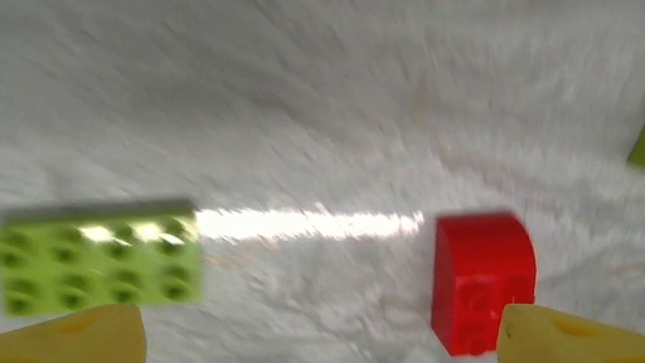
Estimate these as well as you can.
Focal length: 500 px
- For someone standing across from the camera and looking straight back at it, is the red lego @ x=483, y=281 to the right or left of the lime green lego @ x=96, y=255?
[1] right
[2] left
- [2]
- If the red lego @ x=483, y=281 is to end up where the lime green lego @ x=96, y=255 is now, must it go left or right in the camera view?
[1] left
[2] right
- [1]
